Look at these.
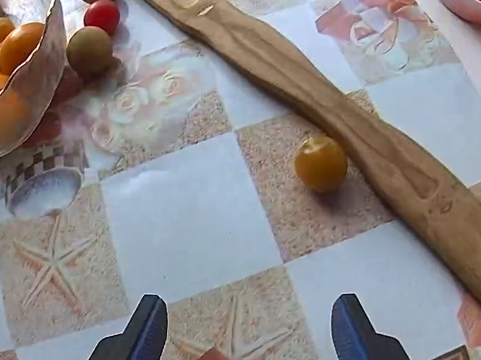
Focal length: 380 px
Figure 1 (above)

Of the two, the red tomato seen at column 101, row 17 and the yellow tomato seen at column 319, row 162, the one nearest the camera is the yellow tomato.
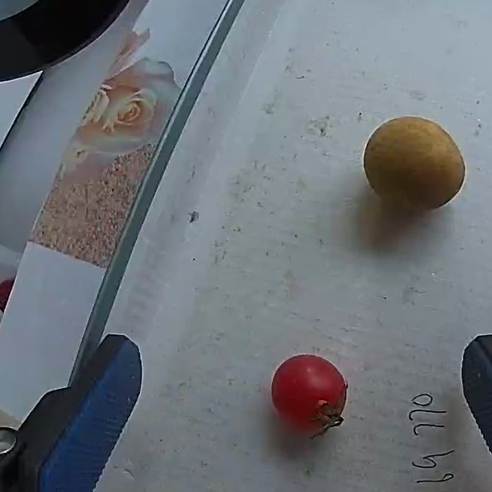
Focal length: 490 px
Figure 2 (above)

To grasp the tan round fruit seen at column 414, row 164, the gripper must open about 3 cm.
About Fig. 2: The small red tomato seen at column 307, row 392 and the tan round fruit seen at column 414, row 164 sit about 7 cm from each other.
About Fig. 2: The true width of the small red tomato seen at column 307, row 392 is 2 cm.
